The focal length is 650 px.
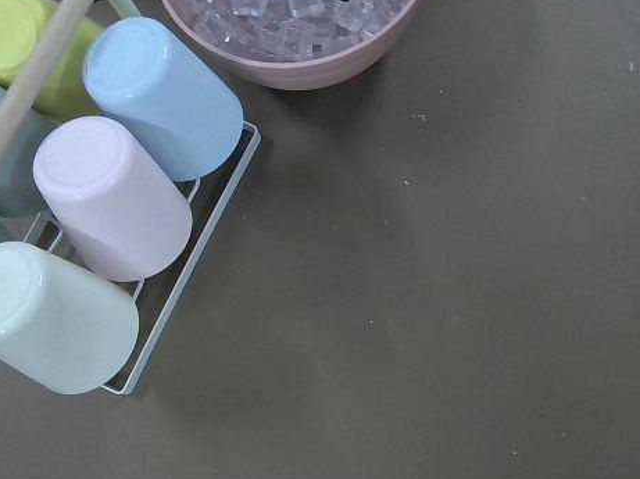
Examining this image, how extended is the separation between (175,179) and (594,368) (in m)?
0.312

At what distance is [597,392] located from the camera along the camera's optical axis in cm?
43.5

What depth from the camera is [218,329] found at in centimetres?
47.7

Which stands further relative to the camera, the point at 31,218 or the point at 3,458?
the point at 31,218

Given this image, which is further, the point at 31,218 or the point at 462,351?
the point at 31,218

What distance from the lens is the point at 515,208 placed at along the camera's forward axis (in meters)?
0.477

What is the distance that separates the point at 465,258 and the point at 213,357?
199 millimetres

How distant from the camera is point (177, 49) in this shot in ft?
1.208

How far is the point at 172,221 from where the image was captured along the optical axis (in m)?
0.397

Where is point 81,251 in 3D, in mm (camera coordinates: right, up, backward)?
(-142, -8, -387)

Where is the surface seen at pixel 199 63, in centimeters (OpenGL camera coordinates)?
(-7.2, 10.4, -39.1)

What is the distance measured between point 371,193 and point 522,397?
18.4cm

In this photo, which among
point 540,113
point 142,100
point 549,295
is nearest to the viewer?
point 142,100

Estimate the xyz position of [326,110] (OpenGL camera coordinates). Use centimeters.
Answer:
(0.6, 10.2, -51.7)

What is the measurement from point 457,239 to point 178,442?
0.822 ft

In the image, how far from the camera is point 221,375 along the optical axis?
0.467 m

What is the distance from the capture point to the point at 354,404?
451mm

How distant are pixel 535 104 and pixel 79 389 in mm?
381

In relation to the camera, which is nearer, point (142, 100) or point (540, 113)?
point (142, 100)

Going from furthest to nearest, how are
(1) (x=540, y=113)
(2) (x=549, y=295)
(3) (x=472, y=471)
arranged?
(1) (x=540, y=113) → (2) (x=549, y=295) → (3) (x=472, y=471)

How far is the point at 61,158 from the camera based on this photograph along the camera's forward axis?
1.152 ft

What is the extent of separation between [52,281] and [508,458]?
31.0cm

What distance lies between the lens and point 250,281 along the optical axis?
48.5 cm
